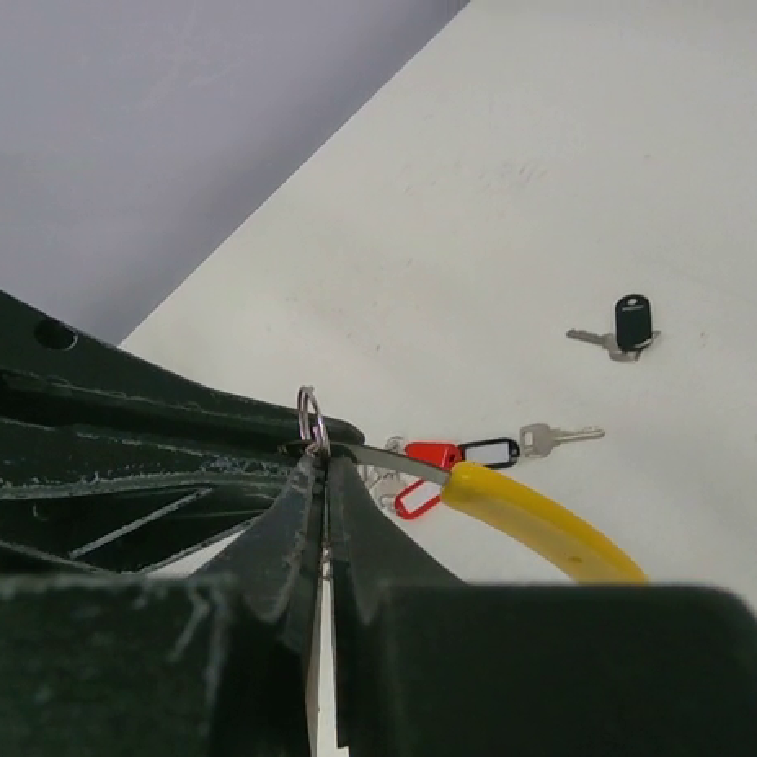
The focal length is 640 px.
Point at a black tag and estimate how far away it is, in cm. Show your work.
Pixel: (500, 452)
Edge pixels: (464, 458), (519, 450)
Size in the image = sqrt((519 - 464)^2 + (458 - 450)^2) = 56 px
Physical size ≈ 3.7 cm
Distance from the camera = focal length * physical size / size in the image = 640 * 3.7 / 56 = 42.3 cm
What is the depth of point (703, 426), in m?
0.372
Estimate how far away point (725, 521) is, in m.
0.342
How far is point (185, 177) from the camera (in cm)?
73.1
